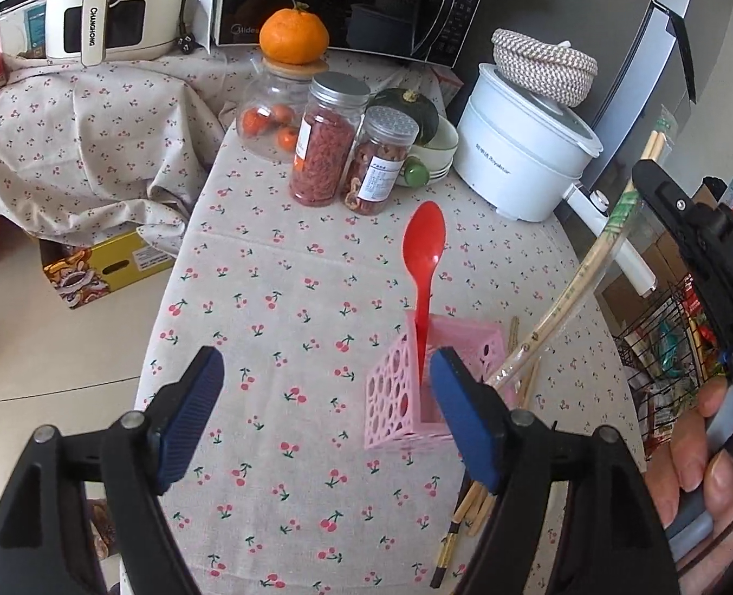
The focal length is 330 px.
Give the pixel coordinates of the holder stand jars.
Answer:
[327,142]

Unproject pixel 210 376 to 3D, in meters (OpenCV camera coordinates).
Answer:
(-0.049, 0.027, 0.097)

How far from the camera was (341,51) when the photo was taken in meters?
0.453

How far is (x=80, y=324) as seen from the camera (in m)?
0.466

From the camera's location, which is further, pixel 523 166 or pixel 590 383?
pixel 523 166

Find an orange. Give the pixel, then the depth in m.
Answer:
(293,37), 0.274 m

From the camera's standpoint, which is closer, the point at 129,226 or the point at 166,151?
the point at 166,151

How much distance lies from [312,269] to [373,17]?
16.30 inches

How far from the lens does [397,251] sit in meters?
0.372

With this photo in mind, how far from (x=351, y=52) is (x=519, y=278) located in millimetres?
460

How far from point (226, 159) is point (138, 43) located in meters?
0.246

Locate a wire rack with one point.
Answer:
(666,348)

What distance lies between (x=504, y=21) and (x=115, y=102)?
0.800m

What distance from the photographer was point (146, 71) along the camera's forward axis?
0.306 m

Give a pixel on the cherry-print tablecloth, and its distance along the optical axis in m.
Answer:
[286, 278], 0.307 m

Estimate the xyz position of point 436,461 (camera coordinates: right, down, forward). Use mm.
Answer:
(63, 139, 256)

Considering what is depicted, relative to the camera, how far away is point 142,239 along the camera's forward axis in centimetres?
48.6

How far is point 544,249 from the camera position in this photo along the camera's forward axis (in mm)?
477

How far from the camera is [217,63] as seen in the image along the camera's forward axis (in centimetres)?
36.1

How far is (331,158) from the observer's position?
31.5 cm

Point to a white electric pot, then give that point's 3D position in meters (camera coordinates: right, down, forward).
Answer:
[519,153], at (0.216, -0.189, 0.392)

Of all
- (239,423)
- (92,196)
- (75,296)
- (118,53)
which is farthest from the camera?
(75,296)

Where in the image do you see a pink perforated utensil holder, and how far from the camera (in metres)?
(397, 391), 0.202 metres
